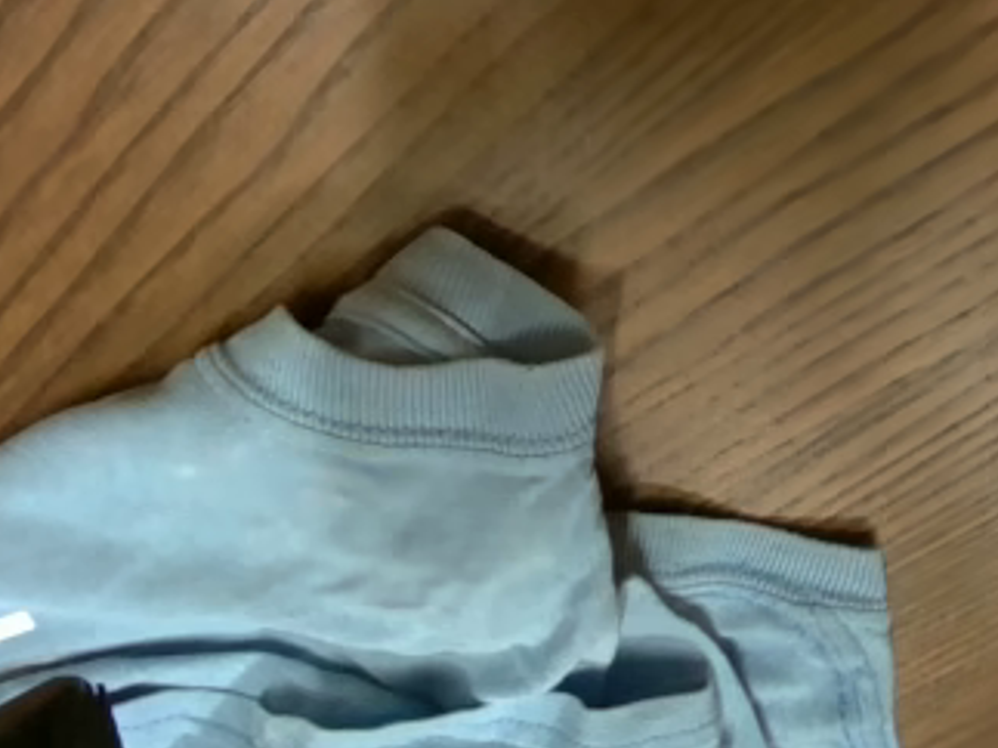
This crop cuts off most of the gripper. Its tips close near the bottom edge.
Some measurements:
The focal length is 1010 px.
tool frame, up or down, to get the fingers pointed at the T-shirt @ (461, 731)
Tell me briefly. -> Go down.
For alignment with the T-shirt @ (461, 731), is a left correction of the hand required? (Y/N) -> Y.
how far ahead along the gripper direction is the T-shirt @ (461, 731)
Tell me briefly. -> About 111 mm along the axis.
